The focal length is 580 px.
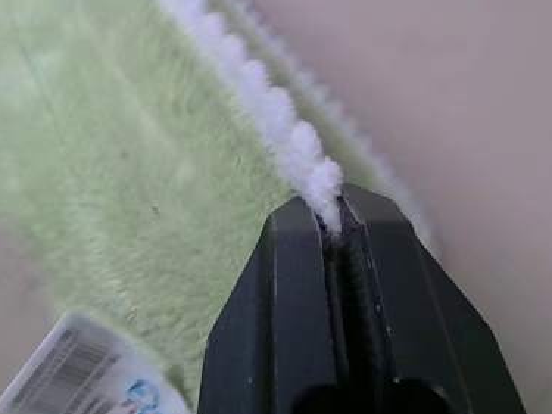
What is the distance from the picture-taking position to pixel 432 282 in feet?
0.227

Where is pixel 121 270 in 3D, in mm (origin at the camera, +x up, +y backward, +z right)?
(-15, -139, -37)

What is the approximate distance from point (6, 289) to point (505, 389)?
147 millimetres

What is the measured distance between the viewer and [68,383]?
0.130 m

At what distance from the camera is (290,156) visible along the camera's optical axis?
0.096 meters

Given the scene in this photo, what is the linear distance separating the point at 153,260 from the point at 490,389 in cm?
8.7

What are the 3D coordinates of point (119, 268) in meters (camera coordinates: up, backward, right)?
(-0.015, -0.139, -0.037)

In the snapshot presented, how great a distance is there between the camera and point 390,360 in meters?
0.062

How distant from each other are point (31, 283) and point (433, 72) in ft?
0.481

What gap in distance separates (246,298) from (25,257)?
0.119 meters

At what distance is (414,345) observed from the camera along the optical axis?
0.205 ft

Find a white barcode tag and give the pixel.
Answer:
(87, 376)

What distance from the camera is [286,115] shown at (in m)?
0.099

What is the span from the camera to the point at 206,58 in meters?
0.107

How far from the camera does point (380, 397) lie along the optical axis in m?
0.063
